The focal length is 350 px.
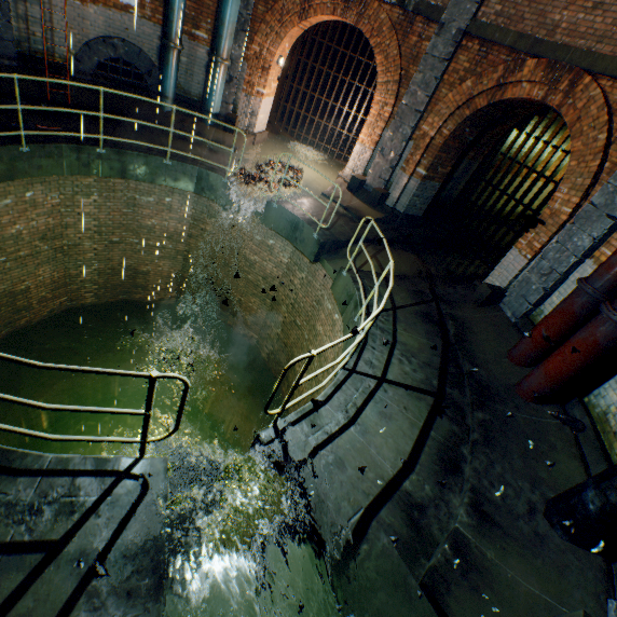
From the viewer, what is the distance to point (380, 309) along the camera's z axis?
4.31 m

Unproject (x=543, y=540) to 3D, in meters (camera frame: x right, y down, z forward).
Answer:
(2.54, 2.51, 3.92)

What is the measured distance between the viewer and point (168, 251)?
10.3 meters

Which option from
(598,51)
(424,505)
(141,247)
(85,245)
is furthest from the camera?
(141,247)

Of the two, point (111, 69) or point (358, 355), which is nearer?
point (358, 355)

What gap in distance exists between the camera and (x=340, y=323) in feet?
25.8

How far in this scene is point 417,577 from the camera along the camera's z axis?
338 centimetres

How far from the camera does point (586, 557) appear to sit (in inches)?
148

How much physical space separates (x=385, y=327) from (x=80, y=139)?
25.2 ft

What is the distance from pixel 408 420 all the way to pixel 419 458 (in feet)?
1.77

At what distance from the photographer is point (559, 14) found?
22.6 ft

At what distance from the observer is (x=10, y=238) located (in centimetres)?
745

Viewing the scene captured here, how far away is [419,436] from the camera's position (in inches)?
184

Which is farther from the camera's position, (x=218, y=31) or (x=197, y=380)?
(x=197, y=380)

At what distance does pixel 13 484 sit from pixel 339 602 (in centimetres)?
293

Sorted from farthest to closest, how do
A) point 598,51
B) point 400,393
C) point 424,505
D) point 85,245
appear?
point 85,245
point 598,51
point 400,393
point 424,505

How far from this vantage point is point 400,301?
7153 millimetres

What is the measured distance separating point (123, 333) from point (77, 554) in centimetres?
1068

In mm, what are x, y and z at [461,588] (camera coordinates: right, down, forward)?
(1408, 2588, 3333)

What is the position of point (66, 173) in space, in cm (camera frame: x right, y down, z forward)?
(-534, -299, 734)

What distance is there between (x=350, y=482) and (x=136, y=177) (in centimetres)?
825

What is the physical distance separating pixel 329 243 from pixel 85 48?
814cm

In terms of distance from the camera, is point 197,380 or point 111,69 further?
point 197,380
